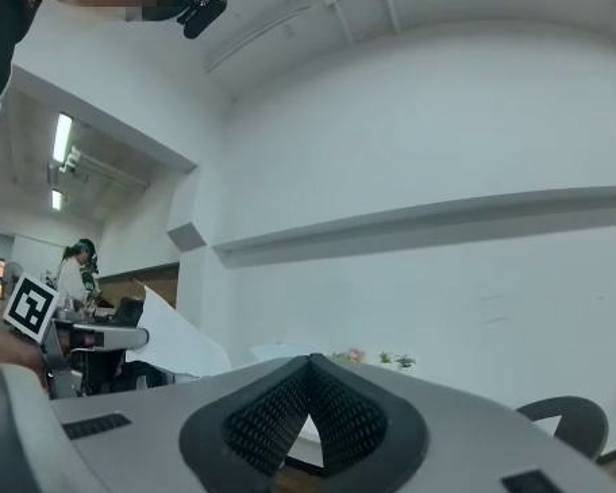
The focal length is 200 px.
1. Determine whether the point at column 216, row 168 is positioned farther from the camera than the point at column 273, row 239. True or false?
True.
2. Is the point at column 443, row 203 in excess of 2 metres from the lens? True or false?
False.
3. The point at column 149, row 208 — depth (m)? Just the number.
2.5
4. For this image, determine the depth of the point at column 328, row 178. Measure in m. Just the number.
1.1
